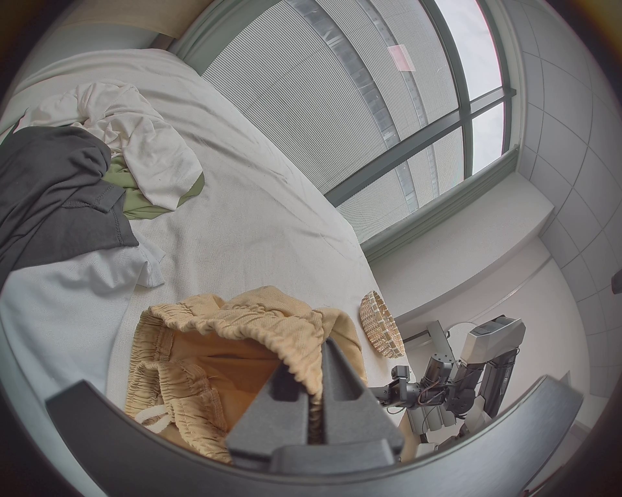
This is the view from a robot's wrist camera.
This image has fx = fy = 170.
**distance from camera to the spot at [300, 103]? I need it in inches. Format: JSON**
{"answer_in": 34.3}

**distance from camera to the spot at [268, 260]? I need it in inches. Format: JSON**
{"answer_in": 13.3}

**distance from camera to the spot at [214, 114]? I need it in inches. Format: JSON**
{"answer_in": 17.6}

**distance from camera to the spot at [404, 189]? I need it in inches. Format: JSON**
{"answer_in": 57.8}

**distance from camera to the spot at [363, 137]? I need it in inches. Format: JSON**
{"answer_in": 44.5}

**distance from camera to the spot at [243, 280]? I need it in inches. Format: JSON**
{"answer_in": 10.3}

